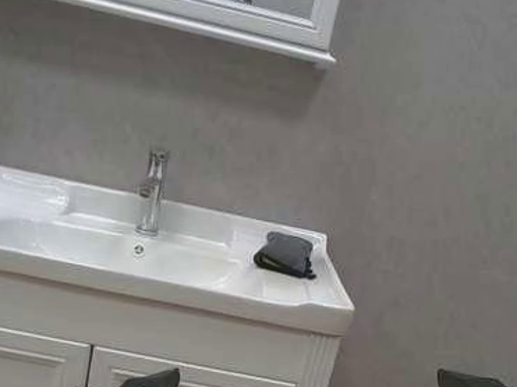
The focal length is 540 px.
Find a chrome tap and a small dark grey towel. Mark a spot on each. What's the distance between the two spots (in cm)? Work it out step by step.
Chrome tap: at (158, 159), depth ≈ 111.7 cm
Small dark grey towel: at (284, 254), depth ≈ 110.7 cm
Difference across the image ≈ 32.7 cm
Depth difference = 111.7 - 110.7 = 1.0 cm
Straight-line distance = √(difference across the image² + depth difference²) = √(32.7² + 1.0²) = 32.7 cm
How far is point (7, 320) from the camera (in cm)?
82.3
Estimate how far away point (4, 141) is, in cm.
119.1
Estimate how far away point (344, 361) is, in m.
1.342
